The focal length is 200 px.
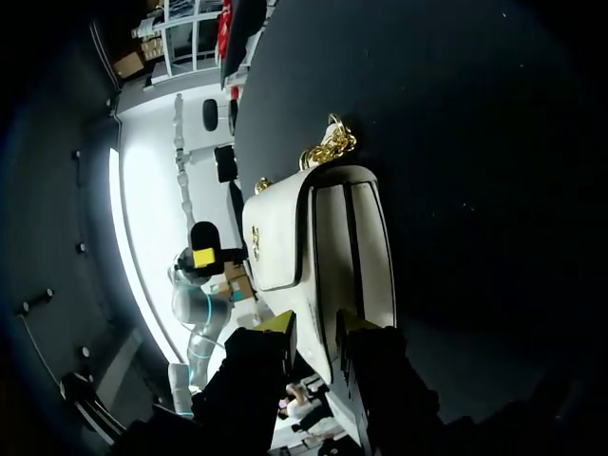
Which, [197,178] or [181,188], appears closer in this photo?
[181,188]

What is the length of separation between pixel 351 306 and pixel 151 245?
3235 millimetres

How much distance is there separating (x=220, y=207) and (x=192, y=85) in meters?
2.205

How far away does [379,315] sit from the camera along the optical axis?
111 millimetres

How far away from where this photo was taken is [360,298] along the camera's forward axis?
0.350 feet

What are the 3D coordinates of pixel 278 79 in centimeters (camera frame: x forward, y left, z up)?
(18.5, 4.4, 18.8)

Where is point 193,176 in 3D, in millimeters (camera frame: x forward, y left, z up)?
(2520, 1821, 893)

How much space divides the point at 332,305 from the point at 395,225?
0.183ft

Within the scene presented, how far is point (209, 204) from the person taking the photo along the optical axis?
8.742 feet

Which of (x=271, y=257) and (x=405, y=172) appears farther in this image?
(x=271, y=257)

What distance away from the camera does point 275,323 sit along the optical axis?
96 mm

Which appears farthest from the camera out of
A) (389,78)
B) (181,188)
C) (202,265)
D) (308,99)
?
(181,188)

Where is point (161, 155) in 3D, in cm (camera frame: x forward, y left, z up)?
(217.9, 230.9, 120.9)

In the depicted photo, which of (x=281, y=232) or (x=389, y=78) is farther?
(x=281, y=232)

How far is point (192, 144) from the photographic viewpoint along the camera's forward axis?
95.40 inches

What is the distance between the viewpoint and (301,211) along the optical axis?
0.103 metres

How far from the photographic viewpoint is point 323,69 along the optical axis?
0.377 ft

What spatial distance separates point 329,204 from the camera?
4.20 inches

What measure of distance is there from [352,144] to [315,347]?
12.7 cm

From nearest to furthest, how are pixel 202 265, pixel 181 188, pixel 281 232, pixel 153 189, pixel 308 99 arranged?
pixel 281 232, pixel 308 99, pixel 202 265, pixel 181 188, pixel 153 189

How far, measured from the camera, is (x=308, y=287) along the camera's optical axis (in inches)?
4.13

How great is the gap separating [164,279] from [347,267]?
3.246 m

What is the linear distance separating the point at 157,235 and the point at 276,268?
3.140 meters
